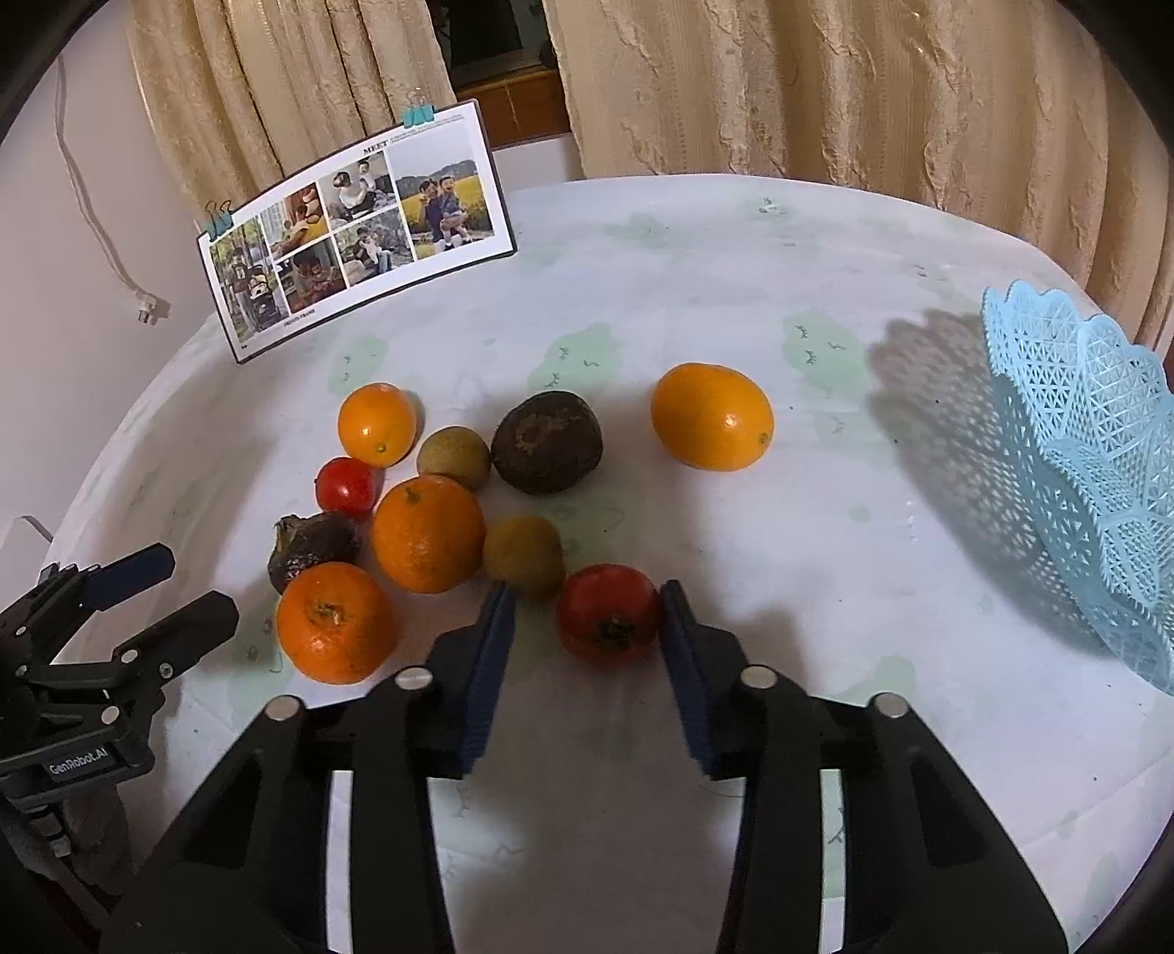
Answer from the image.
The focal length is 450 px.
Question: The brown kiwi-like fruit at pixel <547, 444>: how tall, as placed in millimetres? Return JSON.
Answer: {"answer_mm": 22}

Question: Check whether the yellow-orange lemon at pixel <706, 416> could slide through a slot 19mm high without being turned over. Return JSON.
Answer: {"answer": false}

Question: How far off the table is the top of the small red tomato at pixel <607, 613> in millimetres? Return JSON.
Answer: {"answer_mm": 23}

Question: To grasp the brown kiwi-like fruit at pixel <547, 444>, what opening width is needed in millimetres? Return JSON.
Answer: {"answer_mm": 39}

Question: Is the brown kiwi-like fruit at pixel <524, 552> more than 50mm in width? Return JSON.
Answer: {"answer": false}

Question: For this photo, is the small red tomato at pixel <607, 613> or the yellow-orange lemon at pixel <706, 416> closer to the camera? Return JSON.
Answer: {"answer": "small red tomato"}

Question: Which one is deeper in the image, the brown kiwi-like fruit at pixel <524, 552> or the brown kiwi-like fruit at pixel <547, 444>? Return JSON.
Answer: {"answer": "brown kiwi-like fruit at pixel <547, 444>"}

